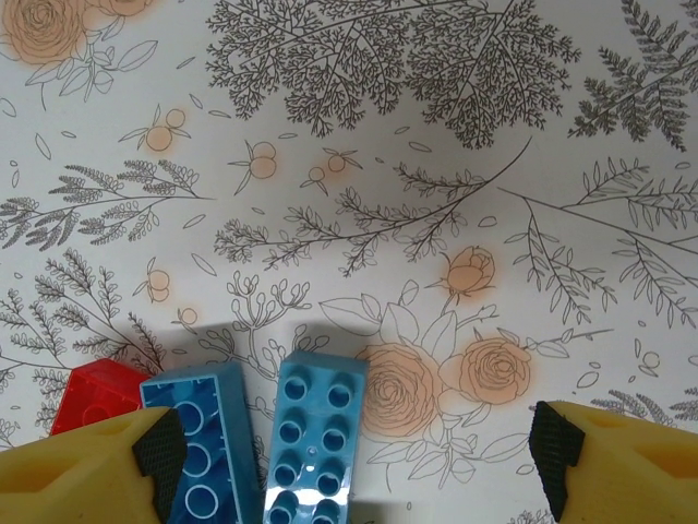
the blue lego at (321, 386) left/right of gripper	Left
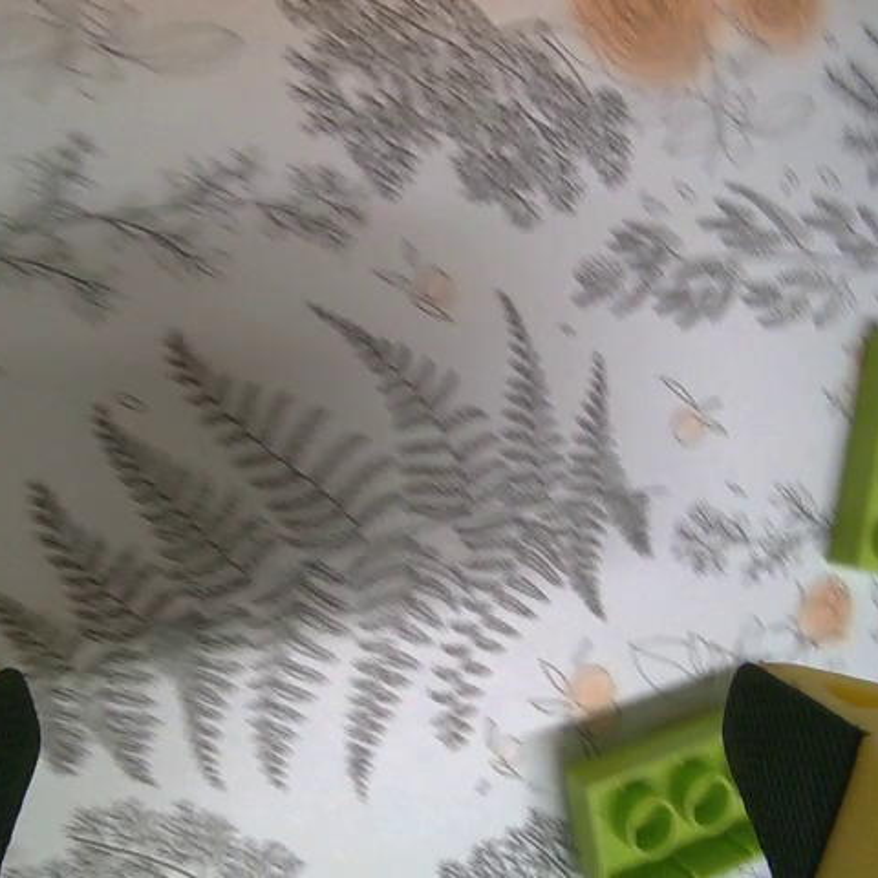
the green brick at (657, 809) left/right of gripper	Right
